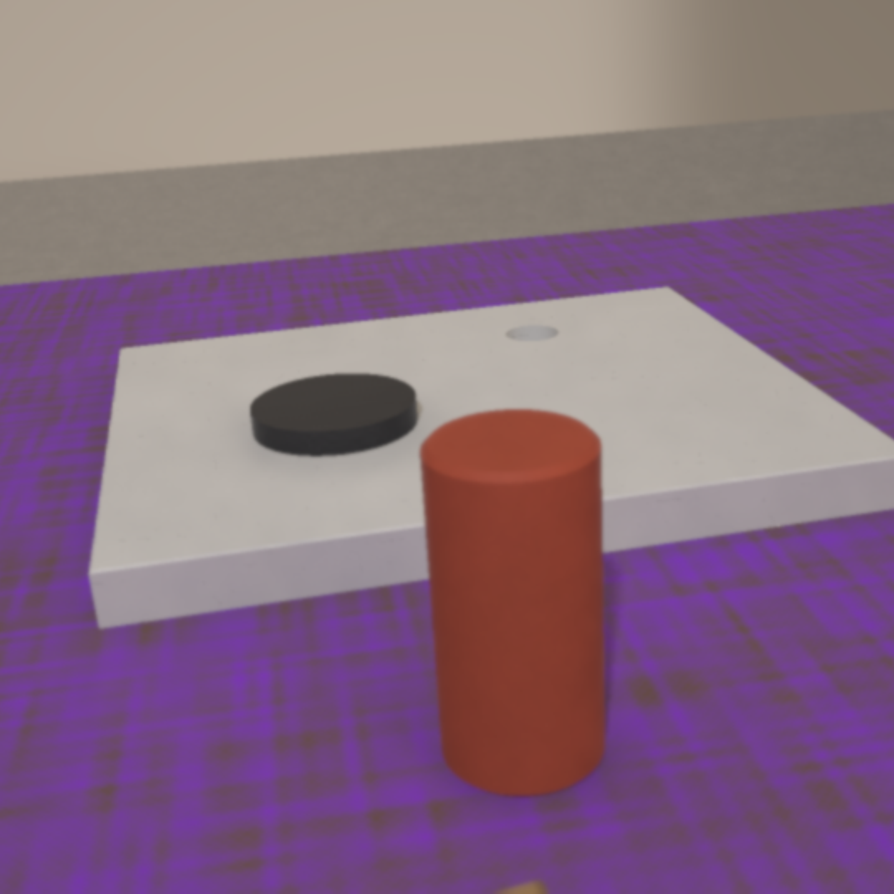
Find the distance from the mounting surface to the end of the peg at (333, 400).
0.6 centimetres
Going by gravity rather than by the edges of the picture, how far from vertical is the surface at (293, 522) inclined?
90 degrees
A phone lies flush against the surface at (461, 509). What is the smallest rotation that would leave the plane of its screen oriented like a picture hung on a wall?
0 degrees
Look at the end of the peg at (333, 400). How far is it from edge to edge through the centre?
4.0 centimetres
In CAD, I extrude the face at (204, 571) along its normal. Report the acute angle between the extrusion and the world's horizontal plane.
0 degrees
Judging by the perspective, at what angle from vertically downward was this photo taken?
68 degrees
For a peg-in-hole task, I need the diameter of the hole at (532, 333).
1.6 centimetres
